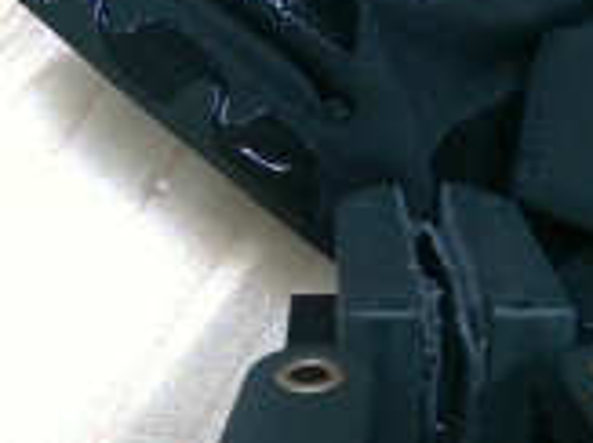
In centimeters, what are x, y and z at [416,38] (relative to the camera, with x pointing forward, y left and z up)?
(13.8, -2.1, 3.2)

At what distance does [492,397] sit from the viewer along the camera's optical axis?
83 mm

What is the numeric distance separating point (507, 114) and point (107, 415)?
0.086m

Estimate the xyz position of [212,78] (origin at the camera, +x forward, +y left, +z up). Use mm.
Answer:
(117, 12, 21)

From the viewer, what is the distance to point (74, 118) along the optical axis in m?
0.123

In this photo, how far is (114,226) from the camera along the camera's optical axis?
120 millimetres

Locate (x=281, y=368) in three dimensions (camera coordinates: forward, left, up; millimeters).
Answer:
(79, 1, -15)

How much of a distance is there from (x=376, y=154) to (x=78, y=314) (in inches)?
1.99

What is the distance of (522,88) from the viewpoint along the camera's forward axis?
0.477 ft

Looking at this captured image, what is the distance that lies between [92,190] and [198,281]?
22mm

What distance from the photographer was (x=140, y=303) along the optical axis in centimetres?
11.5

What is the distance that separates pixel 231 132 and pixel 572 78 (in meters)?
0.066

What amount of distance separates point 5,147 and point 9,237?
15mm

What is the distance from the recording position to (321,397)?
0.242 feet

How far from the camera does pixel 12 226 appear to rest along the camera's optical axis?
0.390 feet

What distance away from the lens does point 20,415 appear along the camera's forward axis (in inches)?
4.25

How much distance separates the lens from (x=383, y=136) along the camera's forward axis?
0.408 feet

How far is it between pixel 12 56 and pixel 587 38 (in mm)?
101
